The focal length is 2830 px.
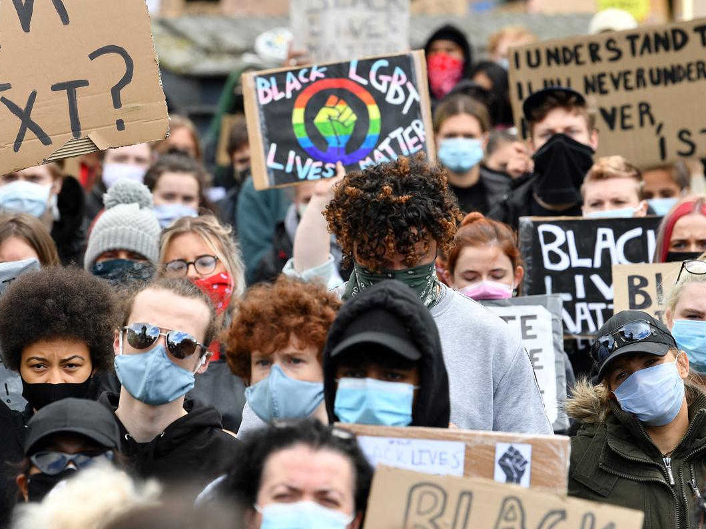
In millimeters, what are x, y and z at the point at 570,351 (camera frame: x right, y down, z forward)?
(958, 385, 12472)

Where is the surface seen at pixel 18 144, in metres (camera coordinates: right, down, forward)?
(-1.18, -0.43, 9.96)

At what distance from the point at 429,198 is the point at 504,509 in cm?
201

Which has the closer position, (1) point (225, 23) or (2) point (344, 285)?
(2) point (344, 285)

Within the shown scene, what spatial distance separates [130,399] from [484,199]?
607 cm

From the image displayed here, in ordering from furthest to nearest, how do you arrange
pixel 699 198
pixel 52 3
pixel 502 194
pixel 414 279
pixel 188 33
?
pixel 188 33
pixel 502 194
pixel 699 198
pixel 52 3
pixel 414 279

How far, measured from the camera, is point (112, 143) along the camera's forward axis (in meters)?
10.1

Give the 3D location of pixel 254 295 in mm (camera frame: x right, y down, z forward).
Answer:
(-296, 94, 8514)

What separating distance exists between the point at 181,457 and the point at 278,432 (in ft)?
5.65

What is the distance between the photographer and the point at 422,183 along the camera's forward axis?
346 inches

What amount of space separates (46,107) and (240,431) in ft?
5.98

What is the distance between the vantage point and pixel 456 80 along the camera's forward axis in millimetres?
18780

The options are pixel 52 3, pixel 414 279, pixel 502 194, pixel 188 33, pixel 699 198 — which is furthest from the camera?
pixel 188 33

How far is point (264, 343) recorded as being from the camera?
8273 millimetres

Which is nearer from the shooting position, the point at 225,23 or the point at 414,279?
the point at 414,279

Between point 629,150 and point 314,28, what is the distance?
4.21 m

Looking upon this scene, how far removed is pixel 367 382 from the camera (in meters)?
7.47

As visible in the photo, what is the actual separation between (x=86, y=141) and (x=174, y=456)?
69.9 inches

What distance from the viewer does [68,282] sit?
32.1 ft

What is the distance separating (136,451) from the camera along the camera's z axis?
879cm

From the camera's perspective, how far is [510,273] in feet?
36.7

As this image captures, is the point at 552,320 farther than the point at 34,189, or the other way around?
the point at 34,189

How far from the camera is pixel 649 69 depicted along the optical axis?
15.4 meters
